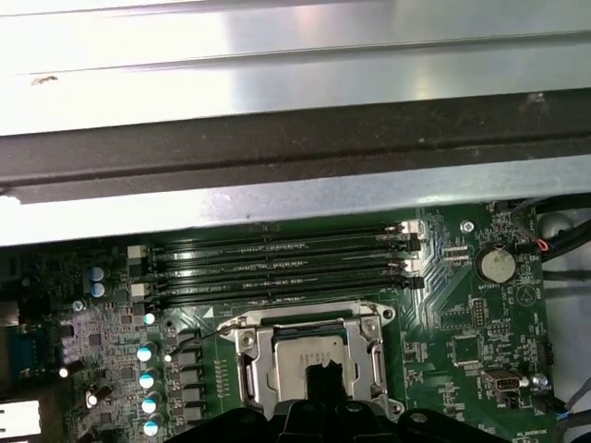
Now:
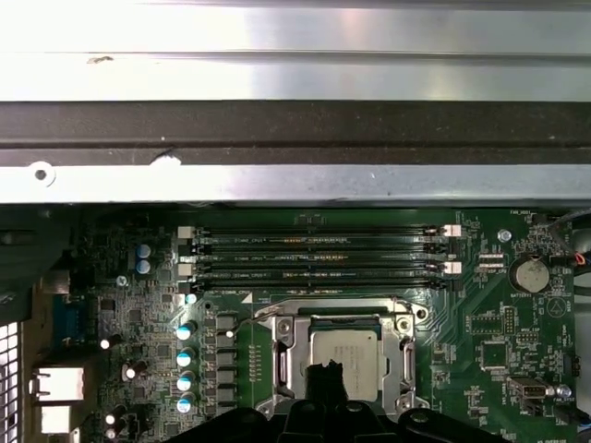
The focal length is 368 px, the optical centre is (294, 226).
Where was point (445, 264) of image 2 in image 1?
[406, 262]
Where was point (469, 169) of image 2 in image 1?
[335, 180]
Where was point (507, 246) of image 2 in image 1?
[471, 238]
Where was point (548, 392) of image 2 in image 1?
[522, 383]
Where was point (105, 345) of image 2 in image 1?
[64, 374]
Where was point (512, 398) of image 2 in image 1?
[488, 392]
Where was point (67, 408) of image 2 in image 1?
[26, 442]
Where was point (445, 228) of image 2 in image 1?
[403, 224]
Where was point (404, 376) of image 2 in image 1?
[375, 379]
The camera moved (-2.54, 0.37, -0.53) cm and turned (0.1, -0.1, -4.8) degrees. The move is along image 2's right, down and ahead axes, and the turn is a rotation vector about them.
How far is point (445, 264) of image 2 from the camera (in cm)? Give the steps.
In image 1: (406, 262)
Lens distortion: small
Corrected for the turn = (406, 262) rotated by (-0.1, 0.1, 4.8) degrees = (403, 272)
Disparity in x = 403 − 445 = -42 px
Pixels from centre = 403 − 294 = 109 px
Depth = (focal length × move right − pixels from centre × move ahead) / disparity = (368 × (-2.54) − 109 × (-0.53)) / (-42) = (-934.72 − (-57.77)) / (-42) = -876.95 / (-42) = 20.9 cm
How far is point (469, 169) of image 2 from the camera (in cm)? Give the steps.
In image 1: (335, 180)
Lens distortion: small
Corrected for the turn = (335, 180) rotated by (-0.1, 0.1, 4.8) degrees = (339, 184)
Disparity in x = 339 − 469 = -130 px
Pixels from centre = 339 − 294 = 45 px
Depth = (focal length × move right − pixels from centre × move ahead) / disparity = (368 × (-2.54) − 45 × (-0.53)) / (-130) = (-934.72 − (-23.85)) / (-130) = -910.87 / (-130) = 7.0 cm
